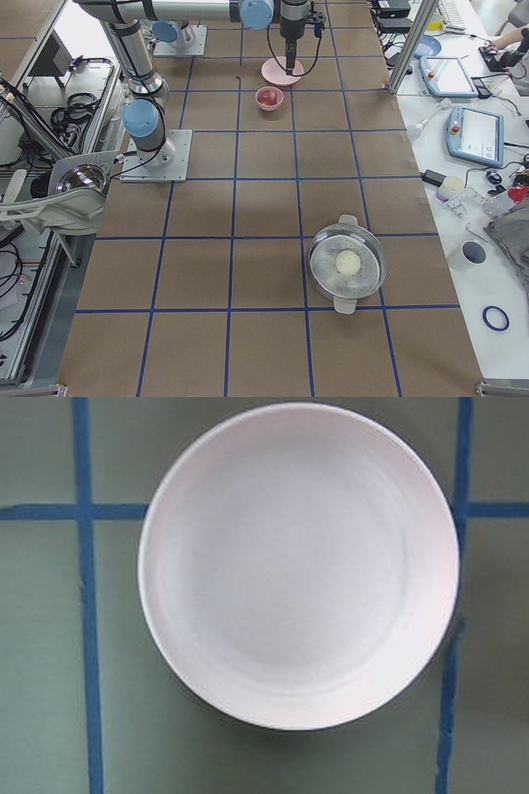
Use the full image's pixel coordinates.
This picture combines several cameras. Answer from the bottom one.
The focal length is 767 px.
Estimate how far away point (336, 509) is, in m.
0.49
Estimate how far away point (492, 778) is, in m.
0.54
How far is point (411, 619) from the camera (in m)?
0.50
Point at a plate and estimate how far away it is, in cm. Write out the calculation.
Location: (299, 561)
Endpoints: (299, 404), (299, 729)
Apparent size = 729 - 404 = 325 px
True size ≈ 20.4 cm
Distance from the camera = focal length · true size / apparent size = 767 · 20.4 / 325 = 48.1 cm
